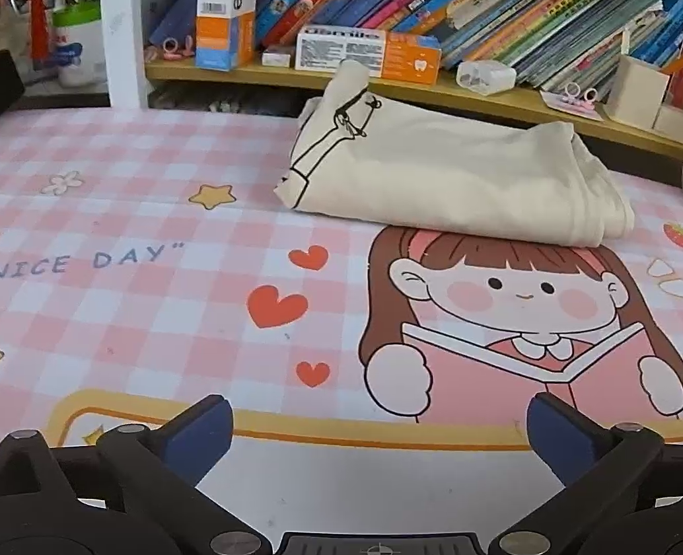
direct distance the cream garment at (446, 174)–the spot at (551, 51): 29cm
the bare pink checked mat at (115, 194) camera distance: 35cm
the spot at (394, 270) distance to camera: 30cm
distance the spot at (596, 495) to the bare pink checked mat at (115, 194): 37cm
depth reading for the cream garment at (446, 174): 32cm
